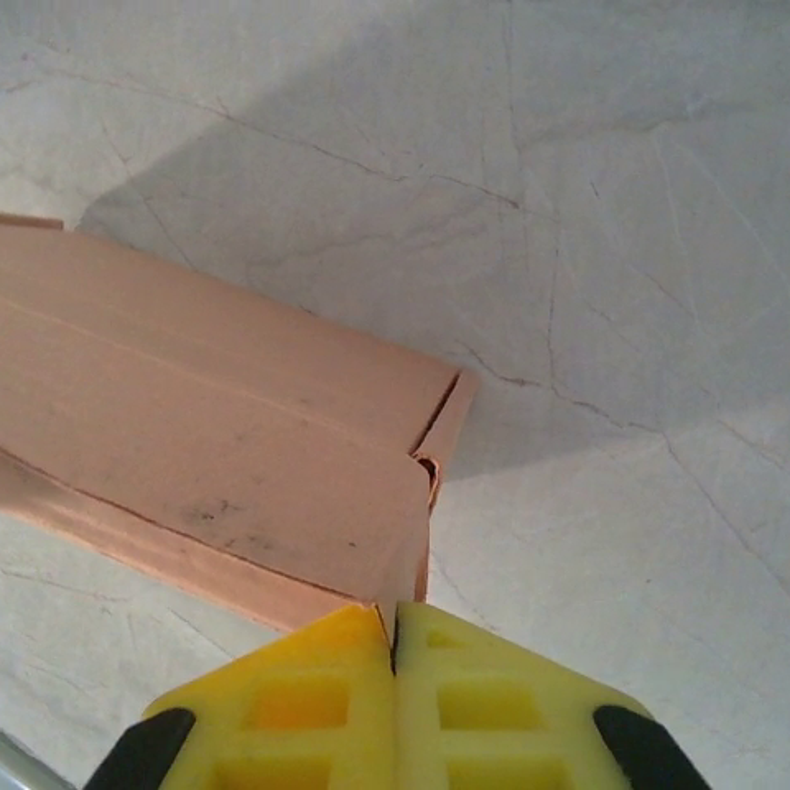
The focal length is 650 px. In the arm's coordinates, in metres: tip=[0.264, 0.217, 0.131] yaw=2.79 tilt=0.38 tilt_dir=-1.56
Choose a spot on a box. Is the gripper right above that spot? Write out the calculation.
Box: pixel (193, 436)
Going straight down, the gripper lands at: (443, 464)
Offset right in the picture: about -0.031 m
Offset up in the picture: about 0.029 m
Picture right, in the arm's axes = (cos(yaw), sin(yaw)) = (cos(2.79), sin(2.79)) = (-0.939, 0.344)
Picture up, in the arm's axes = (-sin(yaw), cos(yaw)) = (-0.344, -0.939)
Move = offset right * picture right + offset up * picture up = -0.031 * (-0.939, 0.344) + 0.029 * (-0.344, -0.939) = (0.019, -0.038) m
Target = tip + move = (0.264, 0.217) + (0.019, -0.038) = (0.283, 0.179) m
Length of the move = sqrt(0.019^2 + (-0.038)^2) = 0.042 m
Lined up (within 0.02 m)? 0.042 >= 0.02, so no
